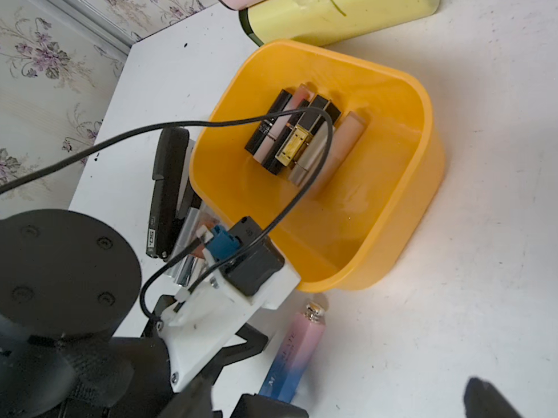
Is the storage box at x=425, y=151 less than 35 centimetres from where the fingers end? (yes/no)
Yes.
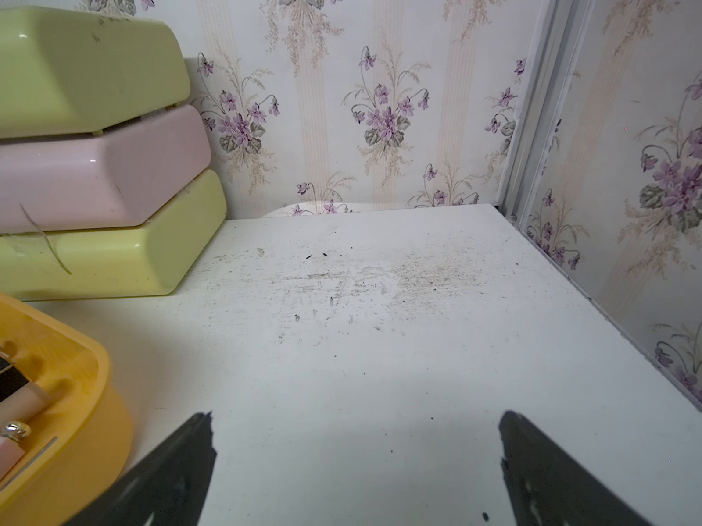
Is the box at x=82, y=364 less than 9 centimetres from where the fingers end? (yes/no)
No.
